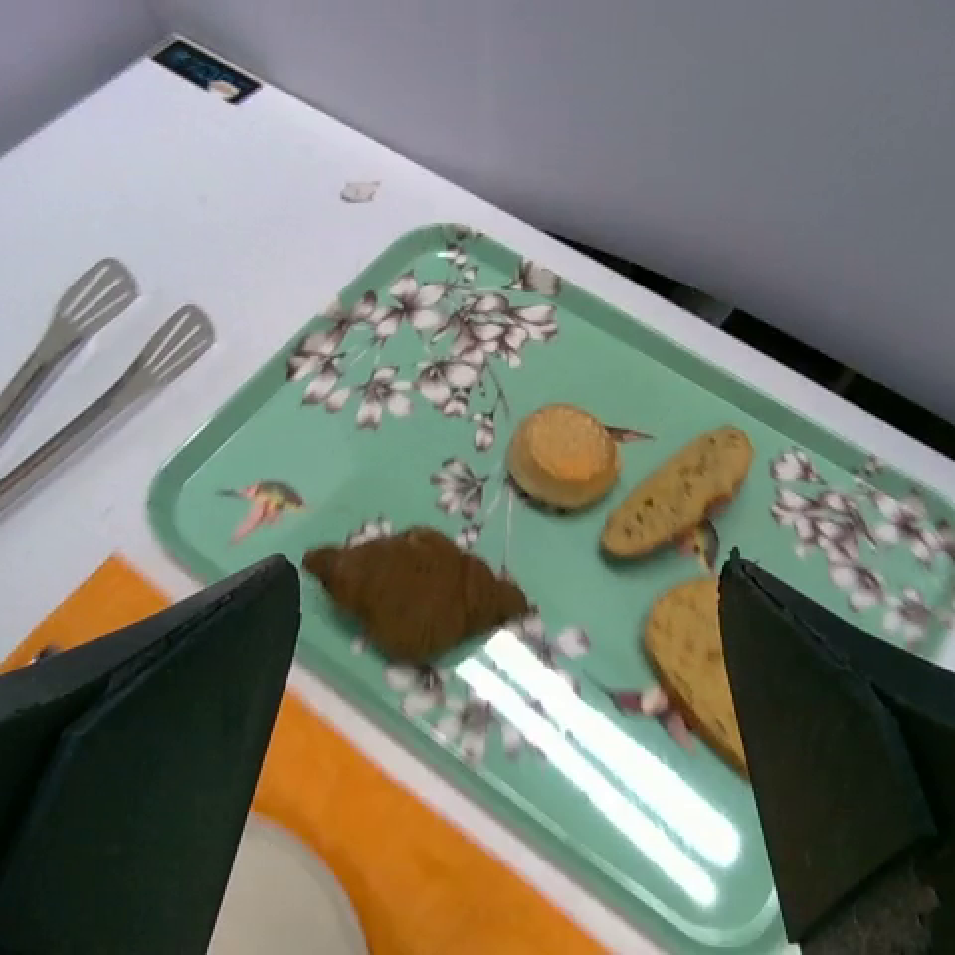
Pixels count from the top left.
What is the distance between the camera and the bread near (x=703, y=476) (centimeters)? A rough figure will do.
About 46 cm from the camera.

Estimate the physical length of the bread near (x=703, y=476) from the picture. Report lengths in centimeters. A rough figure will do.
That's around 11 cm.

